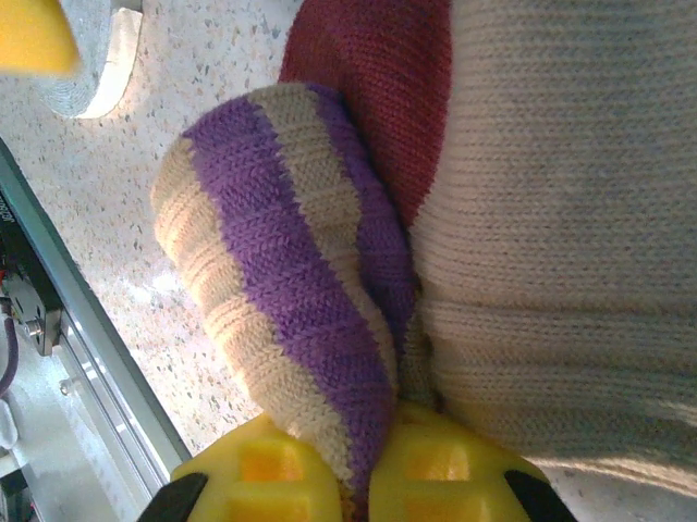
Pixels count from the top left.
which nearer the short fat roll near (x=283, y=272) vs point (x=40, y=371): the short fat roll near (x=283, y=272)
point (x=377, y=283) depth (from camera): 8 cm
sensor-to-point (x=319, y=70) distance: 8 cm
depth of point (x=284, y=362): 7 cm
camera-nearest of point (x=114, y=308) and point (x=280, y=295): point (x=280, y=295)
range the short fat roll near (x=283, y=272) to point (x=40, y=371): 41 cm
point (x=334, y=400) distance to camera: 7 cm
